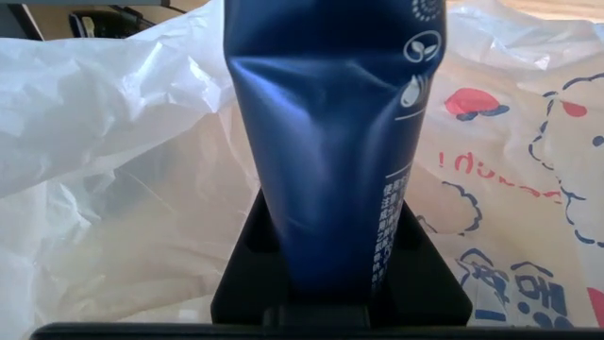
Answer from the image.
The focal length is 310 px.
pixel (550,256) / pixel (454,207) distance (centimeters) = 5.2
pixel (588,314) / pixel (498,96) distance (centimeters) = 10.5
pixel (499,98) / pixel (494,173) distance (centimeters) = 4.1
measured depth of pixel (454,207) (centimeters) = 18.8
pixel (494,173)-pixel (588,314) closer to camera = pixel (588,314)
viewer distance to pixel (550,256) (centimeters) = 14.7
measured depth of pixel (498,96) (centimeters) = 16.3
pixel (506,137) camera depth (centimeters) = 16.3
